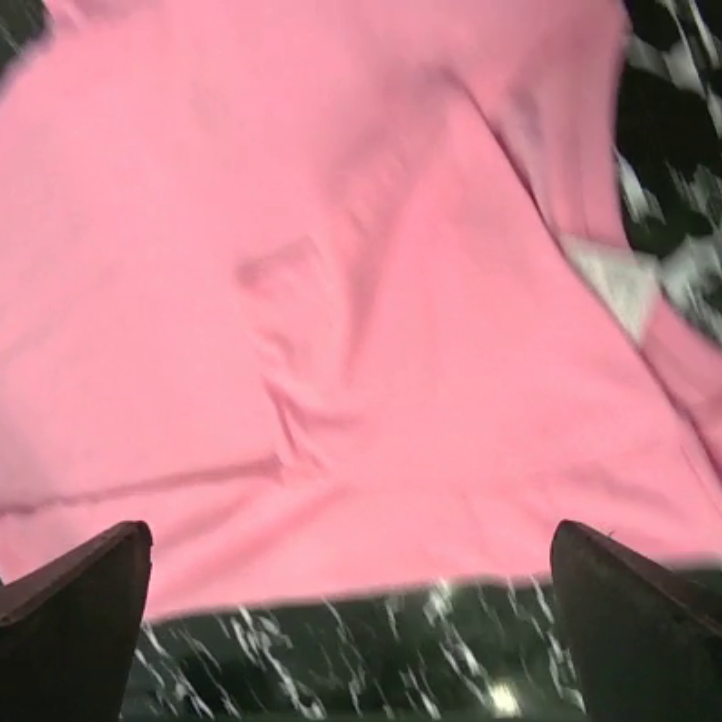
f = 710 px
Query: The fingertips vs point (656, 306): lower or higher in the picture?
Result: Lower.
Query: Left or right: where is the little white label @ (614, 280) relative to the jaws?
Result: Right.
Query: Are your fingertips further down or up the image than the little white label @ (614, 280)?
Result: Down.
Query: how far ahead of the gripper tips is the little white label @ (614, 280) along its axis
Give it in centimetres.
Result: About 15.1 cm.
